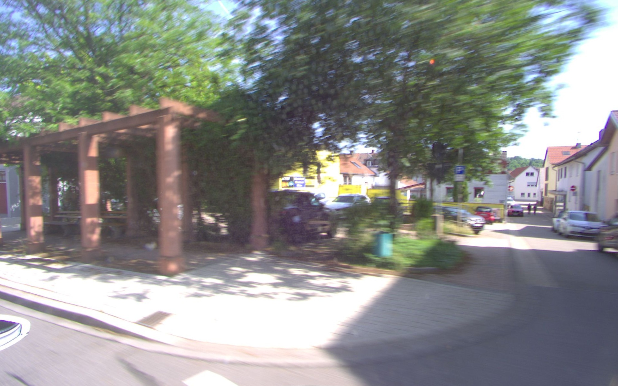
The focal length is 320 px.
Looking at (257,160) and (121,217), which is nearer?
(257,160)

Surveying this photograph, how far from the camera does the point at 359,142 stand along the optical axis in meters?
10.6

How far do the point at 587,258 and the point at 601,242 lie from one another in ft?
2.44

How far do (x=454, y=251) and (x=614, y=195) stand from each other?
15713 millimetres

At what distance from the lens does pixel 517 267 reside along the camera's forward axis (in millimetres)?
7749

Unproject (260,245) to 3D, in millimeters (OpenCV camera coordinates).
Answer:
(-1208, 1108, 7750)

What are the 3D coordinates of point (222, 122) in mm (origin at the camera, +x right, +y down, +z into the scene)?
(-1891, -1604, 6876)

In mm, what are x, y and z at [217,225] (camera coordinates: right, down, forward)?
(-2457, 670, 8463)

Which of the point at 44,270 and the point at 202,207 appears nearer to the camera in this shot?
the point at 44,270

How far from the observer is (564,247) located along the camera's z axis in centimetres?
1362

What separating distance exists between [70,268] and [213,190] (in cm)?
340

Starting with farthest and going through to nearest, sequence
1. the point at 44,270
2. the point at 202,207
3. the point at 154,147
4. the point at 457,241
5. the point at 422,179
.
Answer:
the point at 457,241 → the point at 422,179 → the point at 202,207 → the point at 44,270 → the point at 154,147

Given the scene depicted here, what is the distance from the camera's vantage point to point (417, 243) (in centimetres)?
943

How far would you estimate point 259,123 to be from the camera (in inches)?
280

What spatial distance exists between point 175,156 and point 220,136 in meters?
2.72

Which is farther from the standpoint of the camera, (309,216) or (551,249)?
(551,249)

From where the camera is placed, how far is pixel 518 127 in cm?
883

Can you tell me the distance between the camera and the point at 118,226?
10918 mm

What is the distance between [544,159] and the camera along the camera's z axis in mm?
59946

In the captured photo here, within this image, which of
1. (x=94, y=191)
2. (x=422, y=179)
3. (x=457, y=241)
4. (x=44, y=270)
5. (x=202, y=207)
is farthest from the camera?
(x=457, y=241)

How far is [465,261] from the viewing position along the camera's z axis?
27.6 feet

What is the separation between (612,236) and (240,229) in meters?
10.5

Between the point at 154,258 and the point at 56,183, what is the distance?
1069 centimetres
